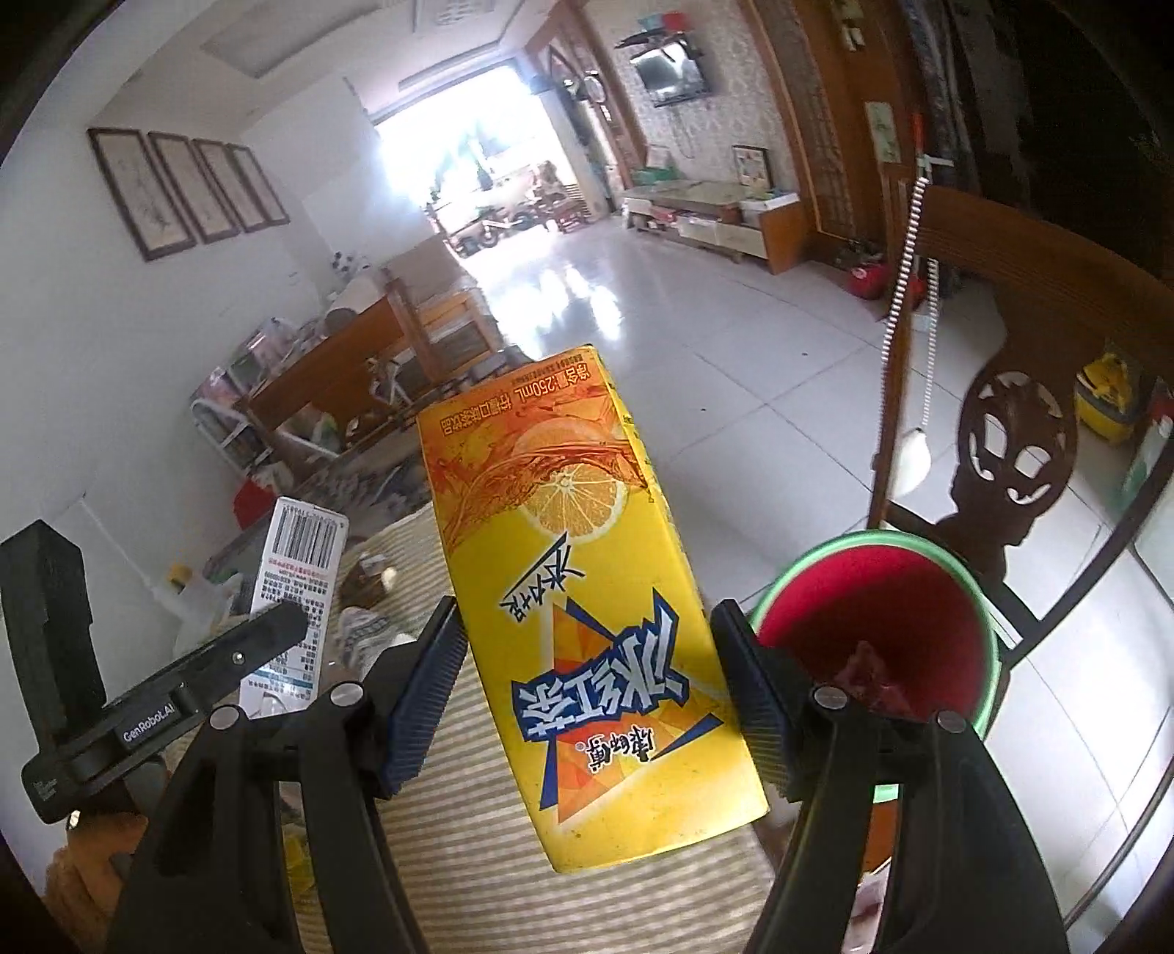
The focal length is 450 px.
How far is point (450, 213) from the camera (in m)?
4.42
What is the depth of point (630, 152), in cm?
317.6
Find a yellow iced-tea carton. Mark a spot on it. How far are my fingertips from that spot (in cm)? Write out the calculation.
Where the fingertips would meet: at (592, 618), depth ≈ 12.9 cm
Yellow iced-tea carton: at (588, 602), depth ≈ 9.8 cm
Ahead = object depth - fingertip depth = 9.8 - 12.9 = -3.1 cm
Right of the fingertips ≈ -0.1 cm
Down from the fingertips ≈ -1.2 cm
Straight-line distance = √(ahead² + right² + down²) = √((-3.1)² + (-0.1)² + (-1.2)²) = 3.3 cm
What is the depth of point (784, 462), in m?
1.31
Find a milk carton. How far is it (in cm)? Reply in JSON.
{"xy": [298, 588], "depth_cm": 17.9}
